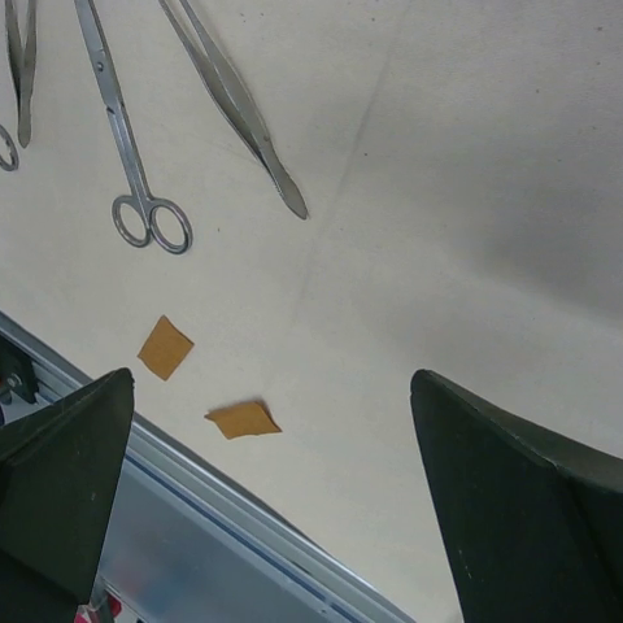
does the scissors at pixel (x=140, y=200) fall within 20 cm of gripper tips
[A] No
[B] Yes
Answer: B
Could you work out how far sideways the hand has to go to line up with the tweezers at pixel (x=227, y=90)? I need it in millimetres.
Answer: left by 16 mm
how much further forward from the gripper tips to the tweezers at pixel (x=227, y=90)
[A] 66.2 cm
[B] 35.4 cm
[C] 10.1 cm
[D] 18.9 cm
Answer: C
